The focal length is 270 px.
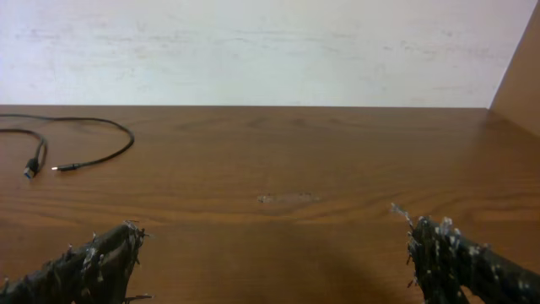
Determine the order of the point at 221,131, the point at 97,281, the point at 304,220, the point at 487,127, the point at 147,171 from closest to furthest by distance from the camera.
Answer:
1. the point at 97,281
2. the point at 304,220
3. the point at 147,171
4. the point at 221,131
5. the point at 487,127

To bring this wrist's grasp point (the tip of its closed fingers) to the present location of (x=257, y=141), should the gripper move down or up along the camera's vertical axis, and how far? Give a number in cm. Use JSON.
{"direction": "up", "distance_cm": 5.1}

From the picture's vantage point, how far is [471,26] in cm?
53.6

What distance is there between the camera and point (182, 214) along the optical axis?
32.9 centimetres

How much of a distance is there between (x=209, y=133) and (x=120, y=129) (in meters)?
0.167

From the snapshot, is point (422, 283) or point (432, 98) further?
point (432, 98)

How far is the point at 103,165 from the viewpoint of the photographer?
40.8cm

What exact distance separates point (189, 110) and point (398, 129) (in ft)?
1.400

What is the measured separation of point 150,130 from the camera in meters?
0.503

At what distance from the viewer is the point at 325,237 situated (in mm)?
305

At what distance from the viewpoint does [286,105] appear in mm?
611

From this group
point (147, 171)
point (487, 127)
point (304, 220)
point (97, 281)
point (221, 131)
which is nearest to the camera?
point (97, 281)

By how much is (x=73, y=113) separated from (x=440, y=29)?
759 mm

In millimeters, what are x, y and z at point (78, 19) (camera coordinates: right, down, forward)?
(-355, -245, 508)

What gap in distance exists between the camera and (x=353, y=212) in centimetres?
34.0

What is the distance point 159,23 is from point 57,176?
320 mm

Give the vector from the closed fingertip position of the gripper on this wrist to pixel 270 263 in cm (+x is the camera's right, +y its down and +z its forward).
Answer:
(0.3, 7.9, 18.1)

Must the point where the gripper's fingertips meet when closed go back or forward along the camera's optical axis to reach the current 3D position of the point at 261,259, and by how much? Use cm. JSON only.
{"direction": "forward", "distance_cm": 18.4}

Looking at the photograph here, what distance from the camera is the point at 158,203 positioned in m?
0.343

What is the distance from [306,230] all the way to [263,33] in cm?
39.0

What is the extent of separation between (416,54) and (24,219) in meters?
0.696

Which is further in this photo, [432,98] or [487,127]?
[432,98]

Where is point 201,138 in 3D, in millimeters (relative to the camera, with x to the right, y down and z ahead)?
(-118, -23, 486)

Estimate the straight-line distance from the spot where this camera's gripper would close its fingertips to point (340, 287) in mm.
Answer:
198

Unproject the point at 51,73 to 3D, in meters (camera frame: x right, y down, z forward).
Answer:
(-0.444, -0.159, 0.556)

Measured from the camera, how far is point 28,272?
10.25 inches

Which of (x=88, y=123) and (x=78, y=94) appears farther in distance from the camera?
(x=78, y=94)
